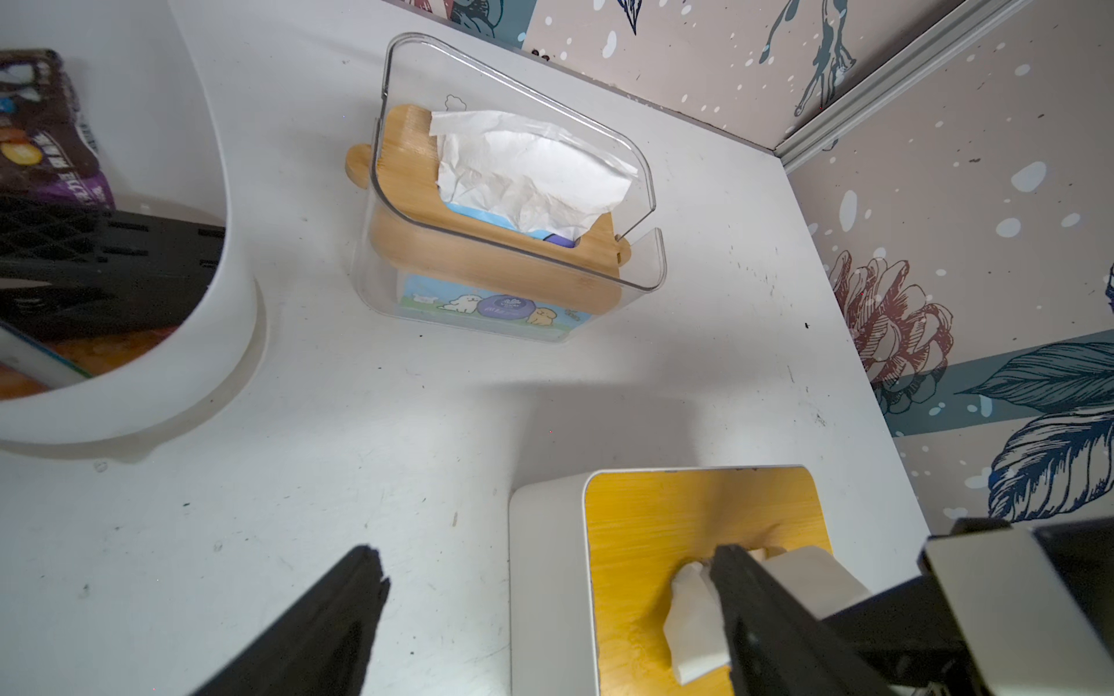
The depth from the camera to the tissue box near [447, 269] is 0.217 m.
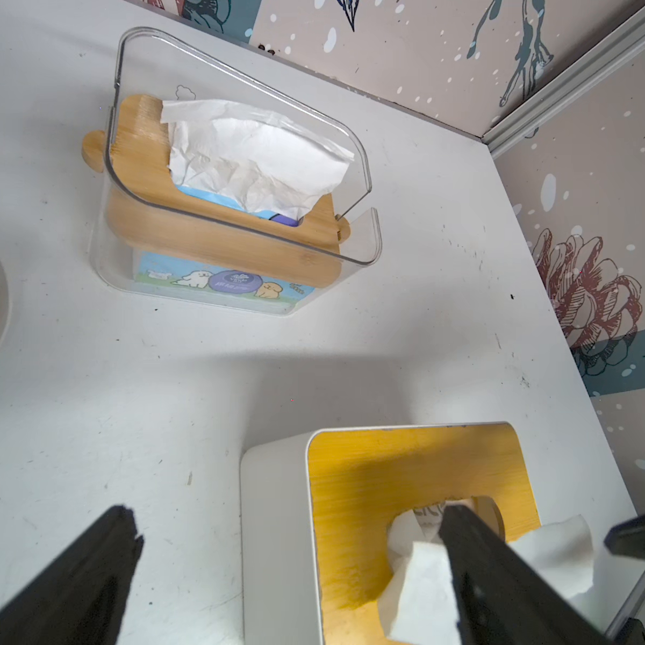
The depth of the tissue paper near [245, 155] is 0.229 m.
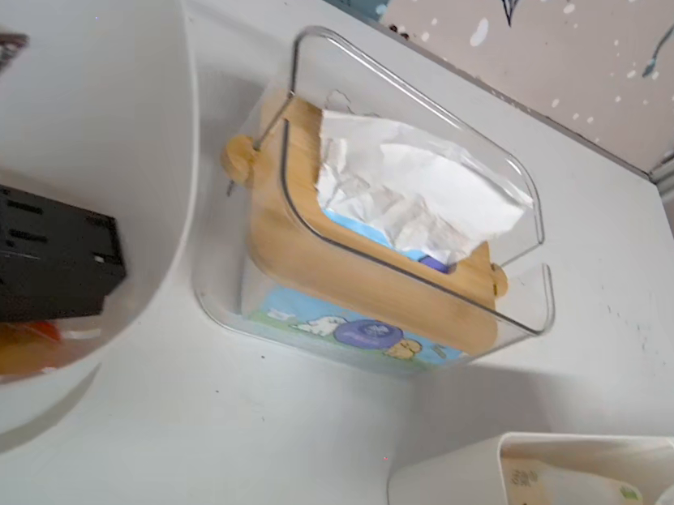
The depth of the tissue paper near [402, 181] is 0.285 m.
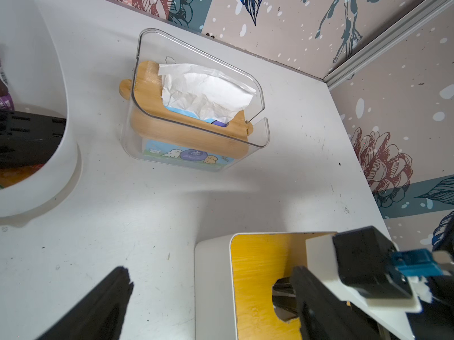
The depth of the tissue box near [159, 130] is 0.215 m.
